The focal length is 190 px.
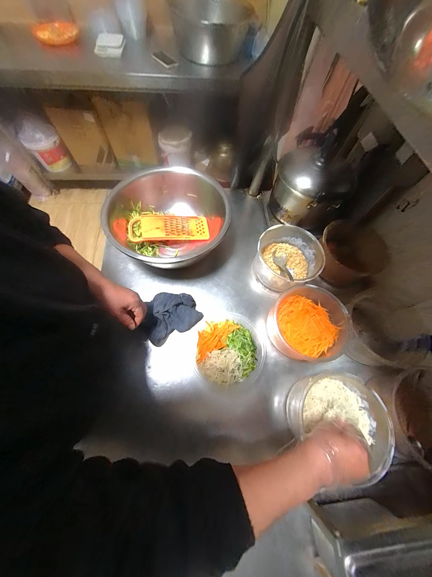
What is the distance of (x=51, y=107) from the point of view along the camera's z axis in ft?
4.09

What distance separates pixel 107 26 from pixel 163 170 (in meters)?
1.34

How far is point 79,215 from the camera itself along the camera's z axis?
1.61 meters

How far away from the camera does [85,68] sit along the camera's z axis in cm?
116.2

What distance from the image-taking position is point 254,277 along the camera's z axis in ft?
1.90

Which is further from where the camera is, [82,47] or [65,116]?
[65,116]

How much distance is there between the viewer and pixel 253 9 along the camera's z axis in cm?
111.4

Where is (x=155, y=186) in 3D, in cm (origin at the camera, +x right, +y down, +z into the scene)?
(-19.1, -32.4, 61.2)

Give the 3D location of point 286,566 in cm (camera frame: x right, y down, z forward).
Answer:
(13.4, 52.9, 36.6)

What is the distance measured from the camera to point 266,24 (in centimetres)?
111.8

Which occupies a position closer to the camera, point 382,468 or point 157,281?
point 382,468

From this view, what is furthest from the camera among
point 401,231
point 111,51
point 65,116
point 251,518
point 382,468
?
point 65,116

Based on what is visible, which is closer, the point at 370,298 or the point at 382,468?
the point at 382,468

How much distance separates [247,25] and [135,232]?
62.30 inches

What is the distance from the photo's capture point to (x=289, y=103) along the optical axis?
0.52 meters

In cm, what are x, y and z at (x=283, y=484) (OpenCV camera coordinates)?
(8.7, 25.4, 25.0)

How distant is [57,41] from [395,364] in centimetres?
218.7

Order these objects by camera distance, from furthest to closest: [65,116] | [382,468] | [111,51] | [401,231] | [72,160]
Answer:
[72,160] > [65,116] > [111,51] > [401,231] > [382,468]

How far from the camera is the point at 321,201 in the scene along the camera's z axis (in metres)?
0.50

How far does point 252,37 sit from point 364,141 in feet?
4.65

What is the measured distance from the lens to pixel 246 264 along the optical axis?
1.974 ft

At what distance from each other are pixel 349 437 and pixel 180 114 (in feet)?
5.69

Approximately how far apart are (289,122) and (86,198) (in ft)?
5.90
